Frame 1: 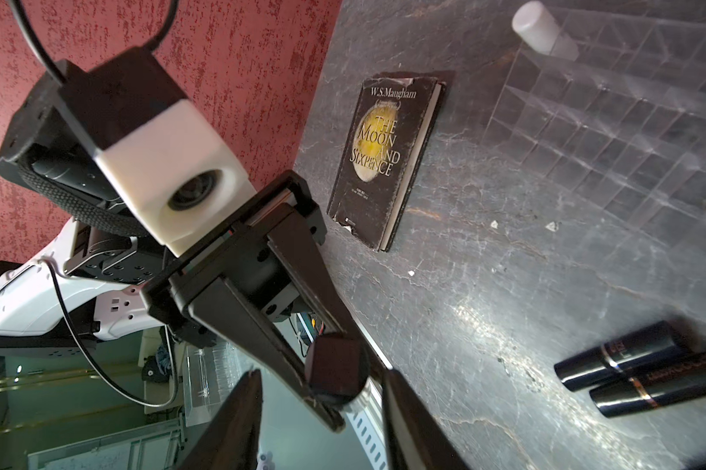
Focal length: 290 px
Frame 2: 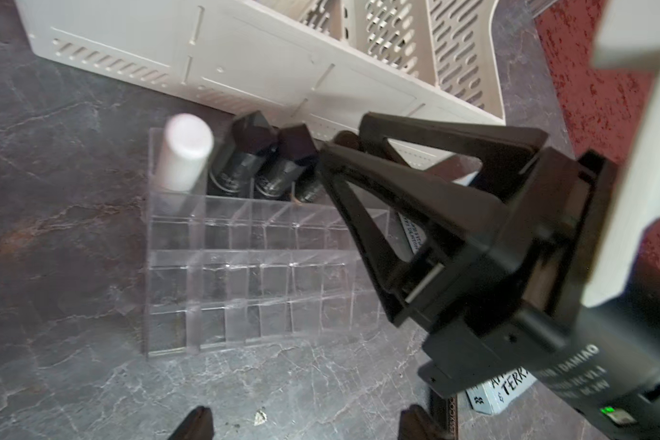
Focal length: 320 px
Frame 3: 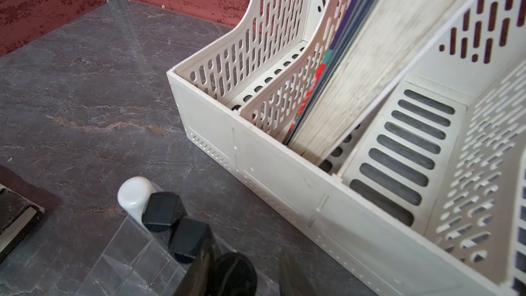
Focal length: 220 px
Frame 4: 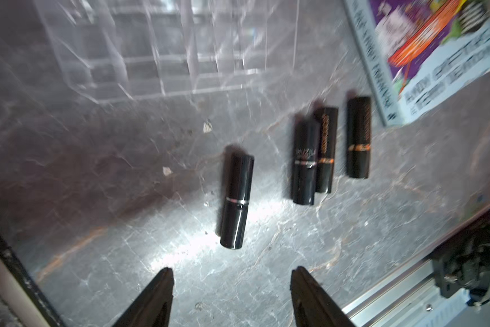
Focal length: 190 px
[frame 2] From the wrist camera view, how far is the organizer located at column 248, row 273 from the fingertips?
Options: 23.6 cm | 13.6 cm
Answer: 13.6 cm
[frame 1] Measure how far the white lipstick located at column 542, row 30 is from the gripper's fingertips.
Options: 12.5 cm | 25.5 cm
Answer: 25.5 cm
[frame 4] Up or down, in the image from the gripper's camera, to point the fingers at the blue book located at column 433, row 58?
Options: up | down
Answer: up
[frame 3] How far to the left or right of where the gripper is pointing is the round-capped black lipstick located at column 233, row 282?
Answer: left: 0.4 cm
